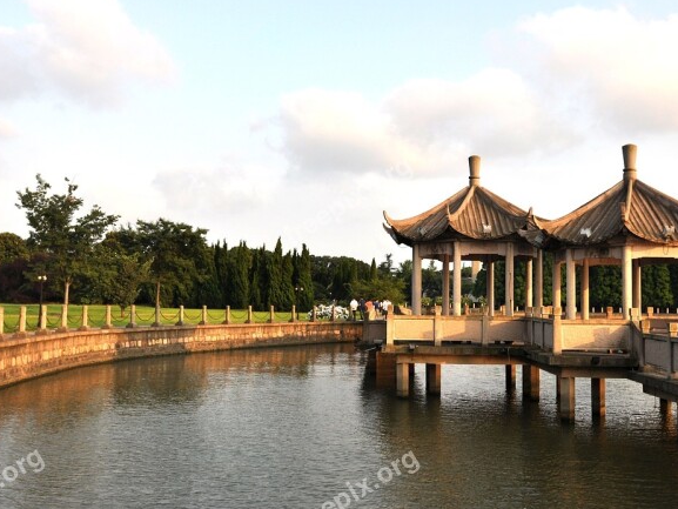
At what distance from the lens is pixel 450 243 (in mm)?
29493

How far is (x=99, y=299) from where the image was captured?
2334 inches

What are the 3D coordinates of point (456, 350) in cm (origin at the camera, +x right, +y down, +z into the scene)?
(381, 312, 2698)

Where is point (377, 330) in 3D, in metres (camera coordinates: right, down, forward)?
(1.48, 2.90, 31.75)

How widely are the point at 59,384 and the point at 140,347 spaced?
14.5m

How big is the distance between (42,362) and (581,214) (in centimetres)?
2404

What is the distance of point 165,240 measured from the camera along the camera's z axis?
213 feet

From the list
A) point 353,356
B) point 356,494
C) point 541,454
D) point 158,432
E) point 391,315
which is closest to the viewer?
point 356,494

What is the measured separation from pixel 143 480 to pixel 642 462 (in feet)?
34.6

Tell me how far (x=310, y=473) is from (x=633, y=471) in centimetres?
671

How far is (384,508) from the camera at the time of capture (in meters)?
14.8

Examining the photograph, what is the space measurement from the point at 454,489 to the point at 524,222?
14.4 meters

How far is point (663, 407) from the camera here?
81.9 feet

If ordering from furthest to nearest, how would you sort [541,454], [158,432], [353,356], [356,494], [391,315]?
[353,356]
[391,315]
[158,432]
[541,454]
[356,494]

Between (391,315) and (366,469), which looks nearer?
(366,469)

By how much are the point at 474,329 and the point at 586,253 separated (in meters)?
5.27

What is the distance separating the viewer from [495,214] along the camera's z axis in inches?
1165

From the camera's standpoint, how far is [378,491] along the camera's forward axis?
1597 cm

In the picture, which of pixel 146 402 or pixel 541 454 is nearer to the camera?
pixel 541 454

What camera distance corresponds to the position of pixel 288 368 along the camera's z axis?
43.1 meters

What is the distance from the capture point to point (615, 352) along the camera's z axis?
73.1ft

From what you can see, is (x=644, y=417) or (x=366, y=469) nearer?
(x=366, y=469)

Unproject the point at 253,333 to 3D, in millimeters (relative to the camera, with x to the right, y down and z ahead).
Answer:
(-6012, 5539, 59352)
